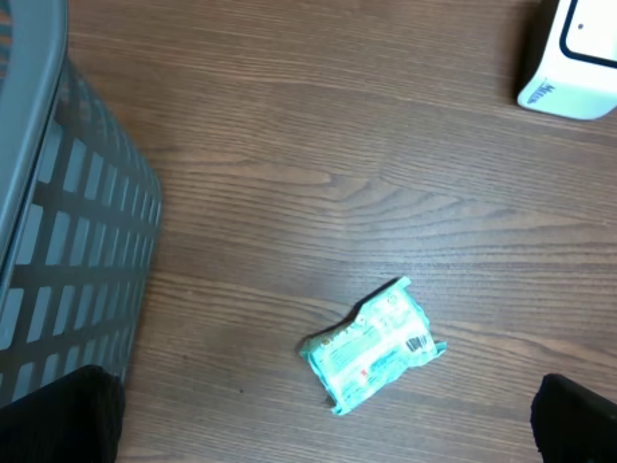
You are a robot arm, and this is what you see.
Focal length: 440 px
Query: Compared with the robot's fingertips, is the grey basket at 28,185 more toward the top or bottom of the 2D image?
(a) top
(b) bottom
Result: (a)
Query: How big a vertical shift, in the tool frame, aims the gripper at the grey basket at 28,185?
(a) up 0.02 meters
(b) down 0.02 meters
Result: (a)
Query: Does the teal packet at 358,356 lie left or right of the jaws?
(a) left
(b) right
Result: (b)
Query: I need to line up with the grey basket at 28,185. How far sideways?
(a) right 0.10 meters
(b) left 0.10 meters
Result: (b)
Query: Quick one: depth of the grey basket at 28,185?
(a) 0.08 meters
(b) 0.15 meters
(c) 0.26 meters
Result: (b)
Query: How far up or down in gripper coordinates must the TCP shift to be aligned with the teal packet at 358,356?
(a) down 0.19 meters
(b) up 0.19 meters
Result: (a)
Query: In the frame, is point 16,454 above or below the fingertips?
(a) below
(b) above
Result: (a)
